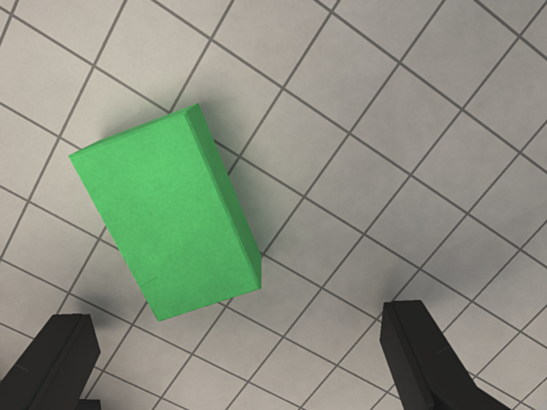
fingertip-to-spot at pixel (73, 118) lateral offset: 0.04 m to the left
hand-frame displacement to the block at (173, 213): 0.01 m to the left, 0.04 m up, 0.01 m back
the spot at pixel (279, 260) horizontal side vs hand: right
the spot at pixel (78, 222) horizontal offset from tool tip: 0.05 m to the left
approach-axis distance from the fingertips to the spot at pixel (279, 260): 0.01 m
